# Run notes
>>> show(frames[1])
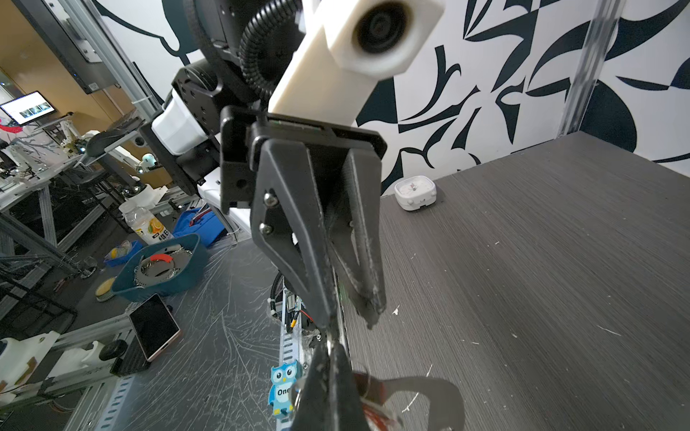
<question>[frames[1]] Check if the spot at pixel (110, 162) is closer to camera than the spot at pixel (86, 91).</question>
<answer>No</answer>
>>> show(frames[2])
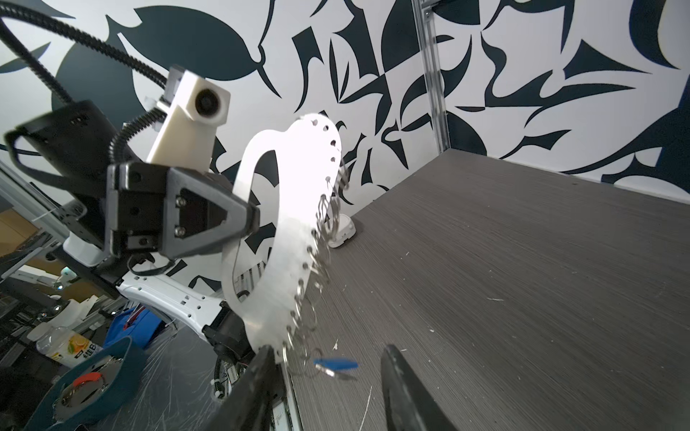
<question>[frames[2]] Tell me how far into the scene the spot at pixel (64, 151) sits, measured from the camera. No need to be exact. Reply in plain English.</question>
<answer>Its depth is about 0.20m.</answer>
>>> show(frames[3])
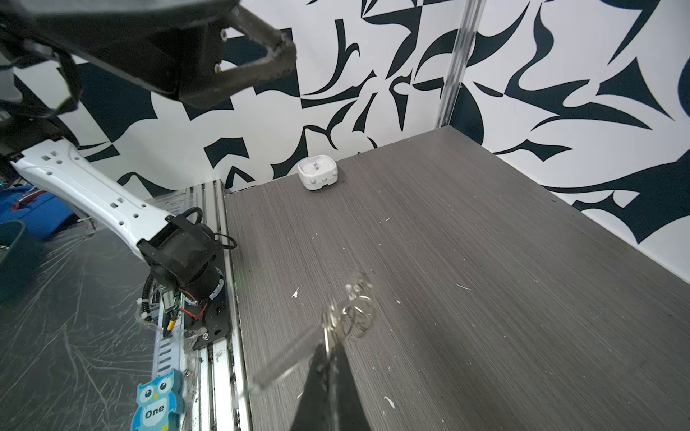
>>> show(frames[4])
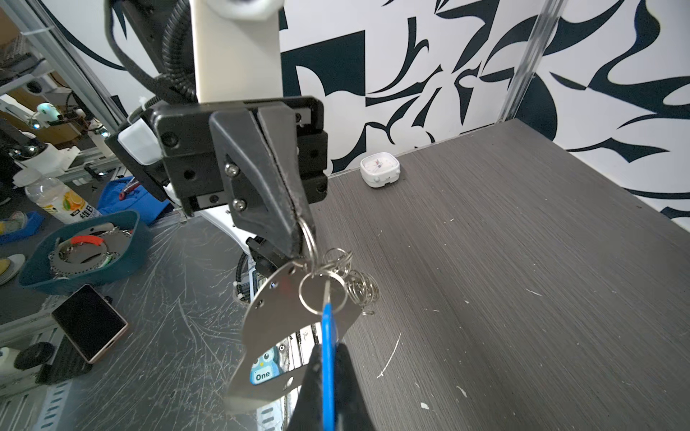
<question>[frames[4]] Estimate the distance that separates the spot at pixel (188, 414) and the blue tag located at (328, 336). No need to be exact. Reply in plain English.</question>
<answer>0.45m</answer>
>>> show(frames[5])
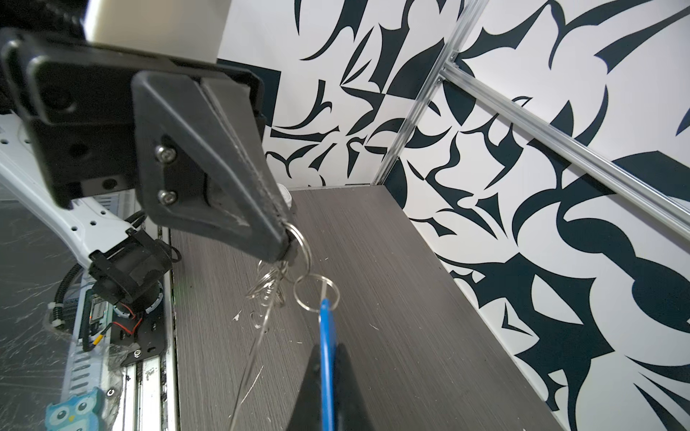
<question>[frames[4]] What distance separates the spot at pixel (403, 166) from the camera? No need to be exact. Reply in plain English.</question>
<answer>About 0.67m from the camera.</answer>
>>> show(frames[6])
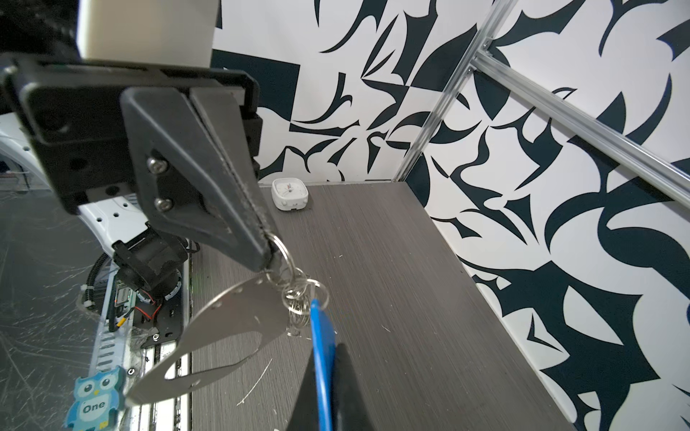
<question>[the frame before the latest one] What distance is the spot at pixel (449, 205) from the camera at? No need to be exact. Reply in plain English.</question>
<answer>About 0.76m from the camera.</answer>
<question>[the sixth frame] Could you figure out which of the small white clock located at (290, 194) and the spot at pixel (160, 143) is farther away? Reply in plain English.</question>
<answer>The small white clock located at (290, 194) is farther.</answer>
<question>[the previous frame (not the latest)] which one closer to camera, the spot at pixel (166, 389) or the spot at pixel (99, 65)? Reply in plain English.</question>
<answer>The spot at pixel (99, 65) is nearer the lens.</answer>
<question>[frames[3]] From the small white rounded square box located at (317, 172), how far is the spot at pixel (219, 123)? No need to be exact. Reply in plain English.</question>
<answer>Best guess: 0.26m.</answer>
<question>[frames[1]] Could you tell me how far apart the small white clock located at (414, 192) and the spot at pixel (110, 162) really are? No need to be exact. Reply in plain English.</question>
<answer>They're about 1.15m apart.</answer>
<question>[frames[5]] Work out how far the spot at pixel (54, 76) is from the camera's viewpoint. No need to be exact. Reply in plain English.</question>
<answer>The depth is 0.07m.</answer>
